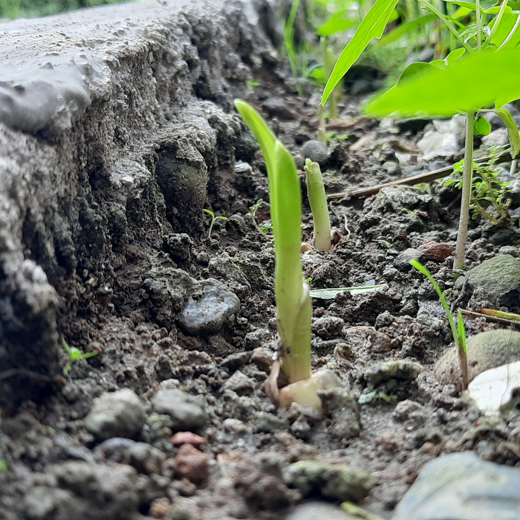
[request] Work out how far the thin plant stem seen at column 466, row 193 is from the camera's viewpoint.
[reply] 12.8 inches
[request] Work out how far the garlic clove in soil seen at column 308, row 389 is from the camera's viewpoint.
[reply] 10.3 inches
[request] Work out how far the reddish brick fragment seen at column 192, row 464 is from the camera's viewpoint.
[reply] 9.1 inches
